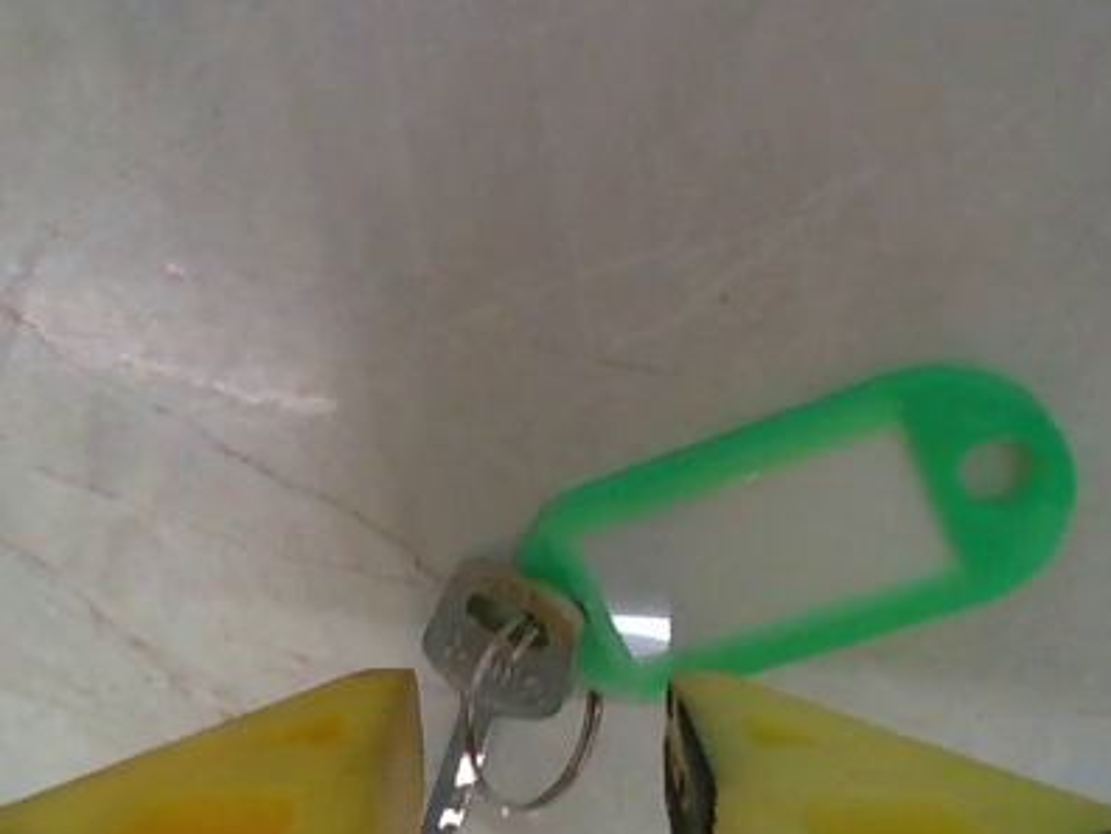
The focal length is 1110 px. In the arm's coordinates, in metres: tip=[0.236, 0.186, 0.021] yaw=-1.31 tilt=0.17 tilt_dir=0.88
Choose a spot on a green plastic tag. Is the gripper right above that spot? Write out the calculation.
Green plastic tag: at (820, 520)
Where the gripper would land: (550, 679)
Gap right in the picture: about 0.023 m
Gap up in the picture: about 0.015 m
Picture right, in the arm's axes = (cos(yaw), sin(yaw)) = (cos(-1.31), sin(-1.31)) = (0.258, -0.966)
Picture up, in the arm's axes = (-sin(yaw), cos(yaw)) = (0.966, 0.258)
Move = gap right * picture right + gap up * picture up = 0.023 * (0.258, -0.966) + 0.015 * (0.966, 0.258) = (0.020, -0.018) m
New position = tip + move = (0.236, 0.186) + (0.020, -0.018) = (0.256, 0.168) m
Distance to move = sqrt(0.020^2 + (-0.018)^2) = 0.027 m
Lined up (within 0.02 m)? 0.027 >= 0.02, so no
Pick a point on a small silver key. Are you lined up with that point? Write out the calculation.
Small silver key: at (489, 655)
Where the gripper would land: (550, 679)
Gap right in the picture: about -0.006 m
Gap up in the picture: about 0.002 m
Picture right, in the arm's axes = (cos(yaw), sin(yaw)) = (cos(-1.31), sin(-1.31)) = (0.258, -0.966)
Picture up, in the arm's axes = (-sin(yaw), cos(yaw)) = (0.966, 0.258)
Move = gap right * picture right + gap up * picture up = -0.006 * (0.258, -0.966) + 0.002 * (0.966, 0.258) = (0.000, 0.006) m
New position = tip + move = (0.236, 0.186) + (0.000, 0.006) = (0.236, 0.192) m
Distance to move = sqrt(0.000^2 + 0.006^2) = 0.006 m
Lined up (within 0.02 m)? 0.006 < 0.02, so yes
